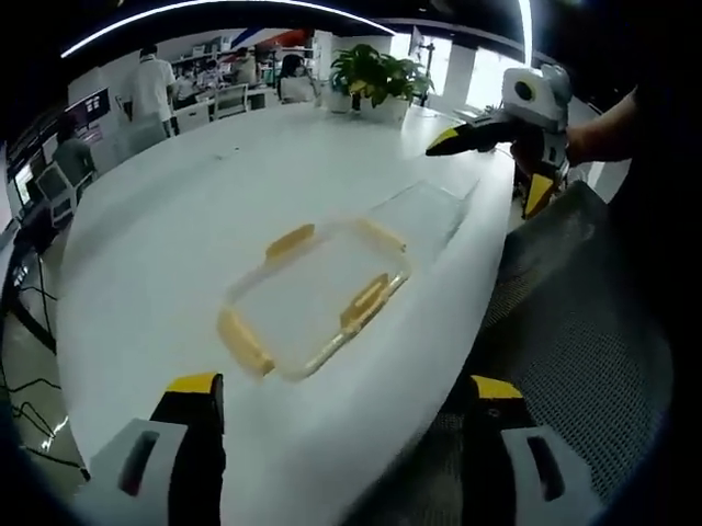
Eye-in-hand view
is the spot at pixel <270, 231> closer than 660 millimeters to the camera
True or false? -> true
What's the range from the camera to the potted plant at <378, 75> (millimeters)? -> Its depth is about 598 millimeters.
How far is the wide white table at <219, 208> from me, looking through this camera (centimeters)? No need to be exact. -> Estimated at 30 centimeters.
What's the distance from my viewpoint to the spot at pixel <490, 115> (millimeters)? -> Roughly 197 millimeters.
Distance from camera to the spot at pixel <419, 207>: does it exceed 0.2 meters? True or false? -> true
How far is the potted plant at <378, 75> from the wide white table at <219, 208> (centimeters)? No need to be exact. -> 74 centimeters or so.
